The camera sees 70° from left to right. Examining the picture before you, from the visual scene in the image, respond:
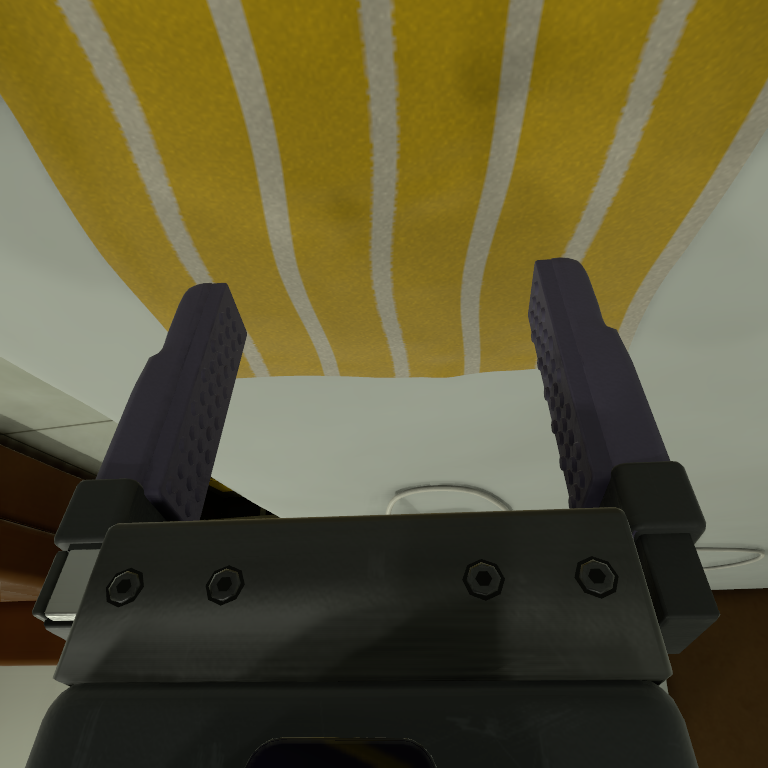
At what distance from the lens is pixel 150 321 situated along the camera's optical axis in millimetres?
340

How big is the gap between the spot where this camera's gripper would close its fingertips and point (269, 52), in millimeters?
123

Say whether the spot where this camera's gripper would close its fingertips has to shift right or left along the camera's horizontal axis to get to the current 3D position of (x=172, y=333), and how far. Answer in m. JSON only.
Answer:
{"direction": "left", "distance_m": 0.044}

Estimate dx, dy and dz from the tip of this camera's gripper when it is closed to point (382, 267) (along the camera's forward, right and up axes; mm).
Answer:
(165, 0, 43)

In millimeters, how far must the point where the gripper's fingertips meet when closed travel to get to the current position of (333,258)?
167

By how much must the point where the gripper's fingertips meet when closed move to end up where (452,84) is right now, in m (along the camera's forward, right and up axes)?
(0.074, 0.026, 0.091)

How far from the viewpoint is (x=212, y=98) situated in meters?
0.21

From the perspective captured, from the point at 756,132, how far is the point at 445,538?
9.51 inches

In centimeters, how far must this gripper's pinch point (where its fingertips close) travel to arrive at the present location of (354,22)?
11.6

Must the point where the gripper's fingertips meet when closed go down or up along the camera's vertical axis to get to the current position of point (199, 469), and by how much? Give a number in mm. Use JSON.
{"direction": "down", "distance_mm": 37}

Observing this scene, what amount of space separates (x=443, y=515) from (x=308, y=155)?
0.657ft

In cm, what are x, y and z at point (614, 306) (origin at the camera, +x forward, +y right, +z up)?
(32.5, 13.7, 4.6)

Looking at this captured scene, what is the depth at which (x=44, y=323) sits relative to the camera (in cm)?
34.2

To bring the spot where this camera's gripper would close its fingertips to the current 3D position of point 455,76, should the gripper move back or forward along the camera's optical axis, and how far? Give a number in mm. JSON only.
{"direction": "forward", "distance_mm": 72}

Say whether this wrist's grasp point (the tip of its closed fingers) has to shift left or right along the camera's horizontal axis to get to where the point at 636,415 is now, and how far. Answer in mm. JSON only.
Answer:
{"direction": "right", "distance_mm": 42}

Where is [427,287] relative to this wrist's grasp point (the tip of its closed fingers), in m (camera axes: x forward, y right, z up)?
(0.180, 0.025, 0.034)

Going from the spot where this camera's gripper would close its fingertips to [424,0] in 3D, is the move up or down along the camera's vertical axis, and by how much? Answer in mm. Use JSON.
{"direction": "up", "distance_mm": 105}

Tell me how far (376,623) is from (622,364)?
0.206ft

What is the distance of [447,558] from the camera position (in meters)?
0.07

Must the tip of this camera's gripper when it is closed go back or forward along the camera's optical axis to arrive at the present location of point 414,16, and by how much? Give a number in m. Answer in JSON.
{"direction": "forward", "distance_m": 0.053}
